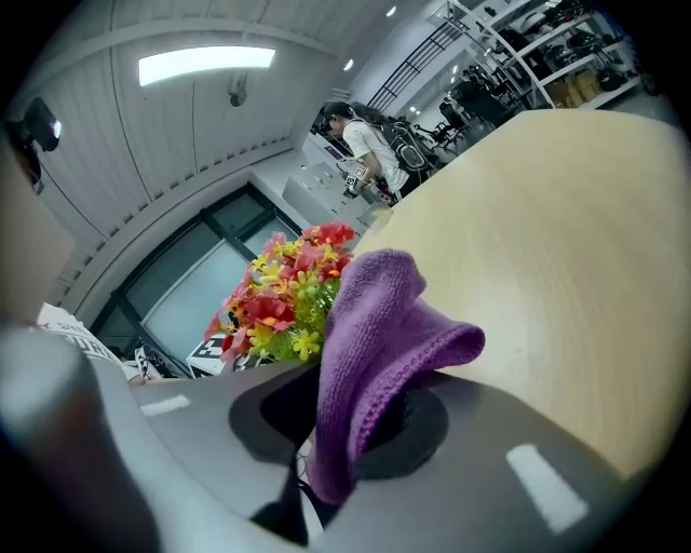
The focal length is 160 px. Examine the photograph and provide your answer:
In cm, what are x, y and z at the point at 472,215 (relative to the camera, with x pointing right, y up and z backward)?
(25.7, 11.8, -26.3)

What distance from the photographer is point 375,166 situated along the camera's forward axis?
975 mm

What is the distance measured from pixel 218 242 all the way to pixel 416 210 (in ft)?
8.89

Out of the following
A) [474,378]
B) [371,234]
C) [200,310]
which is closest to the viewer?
[474,378]

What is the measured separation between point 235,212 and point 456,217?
313.3cm

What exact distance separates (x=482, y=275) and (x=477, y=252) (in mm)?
51

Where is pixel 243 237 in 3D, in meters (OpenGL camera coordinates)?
(-1.516, 0.581, -2.259)

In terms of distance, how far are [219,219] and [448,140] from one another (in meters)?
5.93

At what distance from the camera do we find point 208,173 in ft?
5.84

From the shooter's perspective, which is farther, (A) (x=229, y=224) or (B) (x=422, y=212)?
(A) (x=229, y=224)

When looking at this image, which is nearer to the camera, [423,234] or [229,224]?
[423,234]

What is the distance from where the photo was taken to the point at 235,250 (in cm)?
220.0

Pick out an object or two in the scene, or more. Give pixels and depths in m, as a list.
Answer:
- cloth (373, 340): 0.069 m

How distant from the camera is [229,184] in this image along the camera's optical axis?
2093 mm

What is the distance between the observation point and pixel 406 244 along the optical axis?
16.99 inches

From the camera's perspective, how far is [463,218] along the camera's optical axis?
11.12 inches

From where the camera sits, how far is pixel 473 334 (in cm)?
7.1

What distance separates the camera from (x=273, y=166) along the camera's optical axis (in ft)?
8.23
